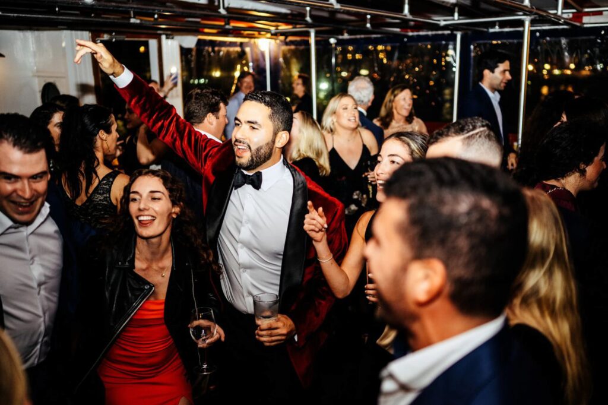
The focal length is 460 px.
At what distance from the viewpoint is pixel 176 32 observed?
5.86m

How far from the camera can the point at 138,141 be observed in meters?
4.01

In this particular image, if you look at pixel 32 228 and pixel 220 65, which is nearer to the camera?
pixel 32 228

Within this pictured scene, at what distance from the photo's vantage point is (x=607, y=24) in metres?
5.25

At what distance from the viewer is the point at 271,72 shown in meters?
8.02

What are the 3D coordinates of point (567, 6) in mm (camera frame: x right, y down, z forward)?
(2451, -1817, 4312)

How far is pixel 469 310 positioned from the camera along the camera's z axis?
90cm

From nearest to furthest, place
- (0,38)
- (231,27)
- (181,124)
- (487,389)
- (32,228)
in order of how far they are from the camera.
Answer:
(487,389)
(32,228)
(181,124)
(231,27)
(0,38)

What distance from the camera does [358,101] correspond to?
205 inches

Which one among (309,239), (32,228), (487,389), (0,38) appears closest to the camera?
(487,389)

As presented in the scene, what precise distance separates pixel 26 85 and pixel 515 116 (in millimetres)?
5999

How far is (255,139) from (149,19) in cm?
203

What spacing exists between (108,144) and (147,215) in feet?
3.41

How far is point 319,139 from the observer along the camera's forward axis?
3809 millimetres

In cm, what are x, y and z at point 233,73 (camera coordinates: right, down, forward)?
(-113, -206, 746)

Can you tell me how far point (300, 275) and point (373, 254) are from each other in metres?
1.24

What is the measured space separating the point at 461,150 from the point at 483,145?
88mm

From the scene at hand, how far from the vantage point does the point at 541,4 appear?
417 cm

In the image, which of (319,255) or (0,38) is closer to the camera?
(319,255)

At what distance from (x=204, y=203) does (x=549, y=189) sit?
1681mm

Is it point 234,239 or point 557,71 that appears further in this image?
point 557,71

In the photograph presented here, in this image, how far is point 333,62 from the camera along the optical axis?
7.62 metres

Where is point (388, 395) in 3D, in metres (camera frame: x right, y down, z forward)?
(0.18, 0.40, 0.97)
